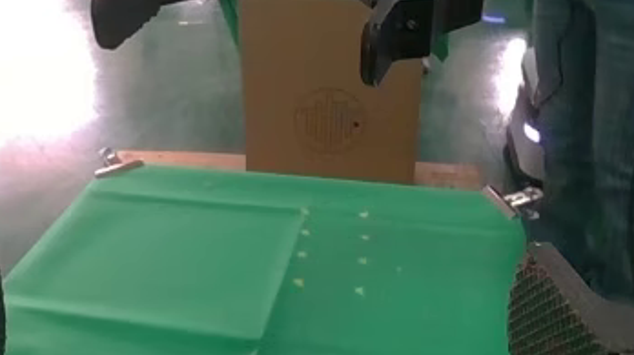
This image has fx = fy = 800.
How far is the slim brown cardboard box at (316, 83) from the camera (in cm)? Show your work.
Real size ~ 37.2 cm
Edges: (243, 78), (419, 92)
Apparent size = sqrt((419 - 243)**2 + (92 - 78)**2) = 177 px
Distance = focal length * real size / apparent size = 800 * 37.2 / 177 = 168.1 cm
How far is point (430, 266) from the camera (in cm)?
94.0
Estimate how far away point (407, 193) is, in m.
1.076
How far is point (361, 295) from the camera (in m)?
0.902
